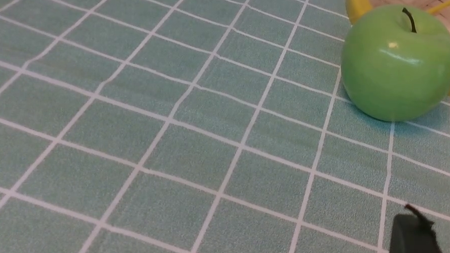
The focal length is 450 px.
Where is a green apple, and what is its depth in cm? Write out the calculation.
Location: (399, 49)
Endpoints: (394, 120), (404, 6)
Size in pixels = sqrt((404 - 394)^2 + (120 - 6)^2) = 114 px
True size ≈ 7.8 cm
Distance = focal length * true size / size in pixels = 450 * 7.8 / 114 = 30.8 cm
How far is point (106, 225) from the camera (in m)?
0.228
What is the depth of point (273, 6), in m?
0.408
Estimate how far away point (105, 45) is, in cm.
31.9
